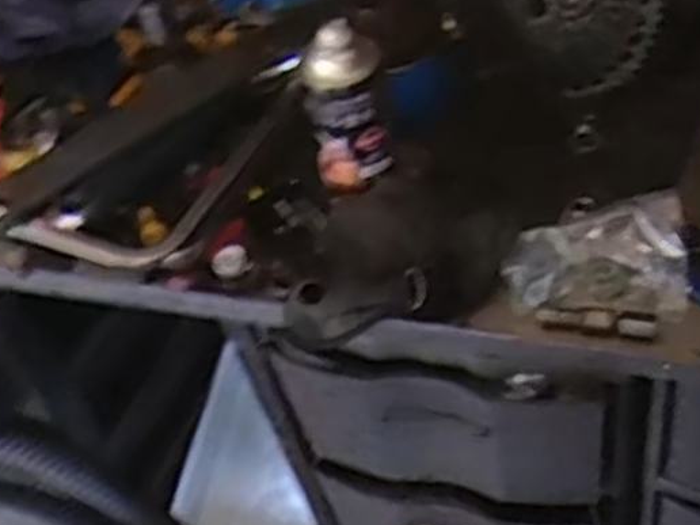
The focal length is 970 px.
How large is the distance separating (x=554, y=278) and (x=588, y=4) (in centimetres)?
26.6

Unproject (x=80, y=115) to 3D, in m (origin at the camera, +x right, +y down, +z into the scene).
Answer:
(-0.224, -0.125, 0.882)

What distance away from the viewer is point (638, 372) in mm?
721

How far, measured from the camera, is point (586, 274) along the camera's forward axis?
0.779 metres

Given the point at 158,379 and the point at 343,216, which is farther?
the point at 158,379

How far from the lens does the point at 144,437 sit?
1.448 m

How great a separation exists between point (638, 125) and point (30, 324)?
727 mm

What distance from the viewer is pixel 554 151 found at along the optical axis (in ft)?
2.949

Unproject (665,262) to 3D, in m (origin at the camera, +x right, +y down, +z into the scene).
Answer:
(0.253, 0.000, 0.754)

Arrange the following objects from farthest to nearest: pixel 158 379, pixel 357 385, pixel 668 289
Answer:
pixel 158 379
pixel 357 385
pixel 668 289

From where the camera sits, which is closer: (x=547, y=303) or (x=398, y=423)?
(x=547, y=303)

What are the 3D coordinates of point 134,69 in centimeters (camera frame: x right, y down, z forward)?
(-18.6, -17.1, 90.9)

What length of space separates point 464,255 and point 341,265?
3.89 inches

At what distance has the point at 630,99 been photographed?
0.892 metres

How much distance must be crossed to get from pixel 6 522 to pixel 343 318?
0.612 metres

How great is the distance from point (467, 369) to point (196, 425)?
2.433 feet

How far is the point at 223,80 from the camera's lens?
0.835 m

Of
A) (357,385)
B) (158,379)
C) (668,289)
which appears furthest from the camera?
(158,379)

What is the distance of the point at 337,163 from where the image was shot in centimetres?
81.9

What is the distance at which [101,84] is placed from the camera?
38.70 inches

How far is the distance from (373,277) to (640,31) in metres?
0.345

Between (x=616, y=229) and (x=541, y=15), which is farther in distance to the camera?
(x=541, y=15)

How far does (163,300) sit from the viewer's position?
84.4 centimetres
